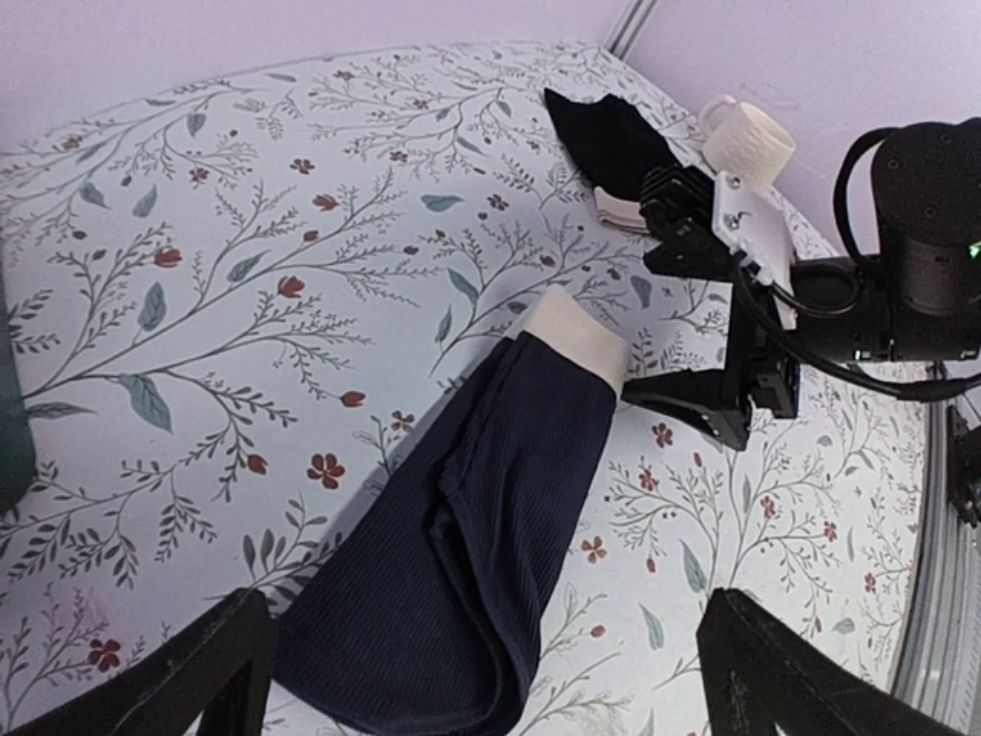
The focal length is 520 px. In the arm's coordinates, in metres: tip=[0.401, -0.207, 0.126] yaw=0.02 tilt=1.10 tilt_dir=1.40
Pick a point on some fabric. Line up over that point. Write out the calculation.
Fabric: at (462, 543)
Going straight down, the gripper lands at: (386, 651)
Error right in the image ~ 0.030 m
Error up in the image ~ 0.048 m
Image right, in the arm's axes = (cos(yaw), sin(yaw)) = (cos(0.02), sin(0.02)) = (1.000, 0.020)
Image up, in the arm's axes = (-sin(yaw), cos(yaw)) = (-0.020, 1.000)
Move = error right * image right + error up * image up = 0.030 * (1.000, 0.020) + 0.048 * (-0.020, 1.000) = (0.029, 0.049) m
Target = tip + move = (0.401, -0.207) + (0.029, 0.049) = (0.430, -0.158) m
Distance to move = sqrt(0.029**2 + 0.049**2) = 0.057 m
Lined up to begin with (within 0.02 m)? 0.057 >= 0.02, so no
